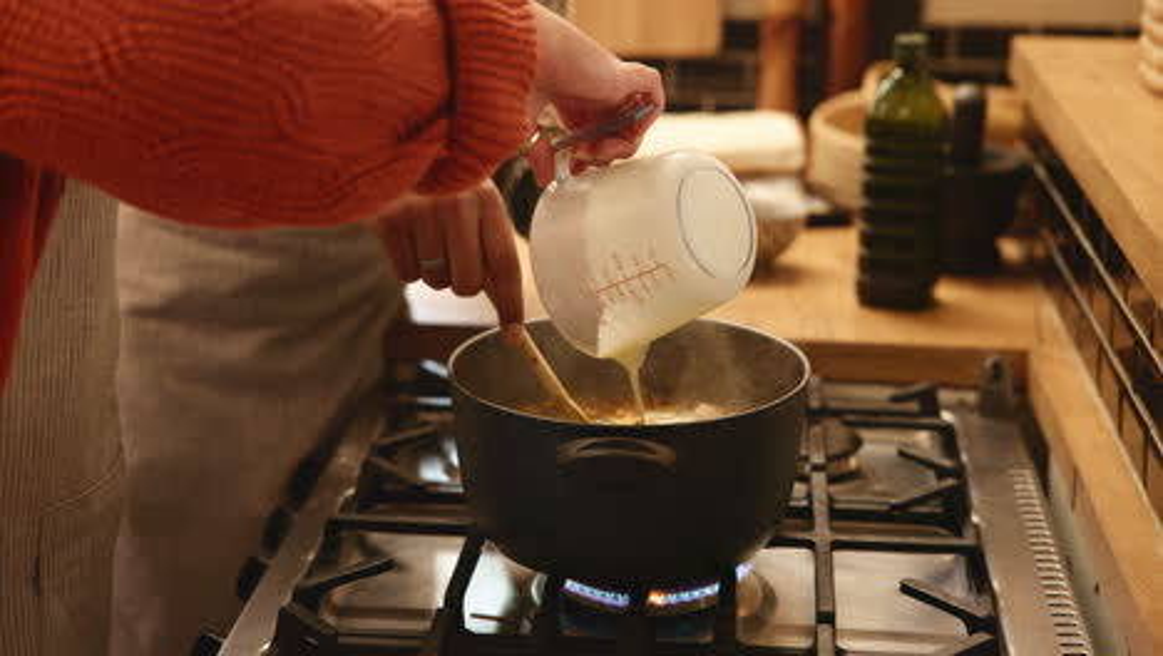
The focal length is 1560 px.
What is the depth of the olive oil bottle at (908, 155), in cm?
158.5
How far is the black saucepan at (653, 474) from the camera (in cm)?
99.3
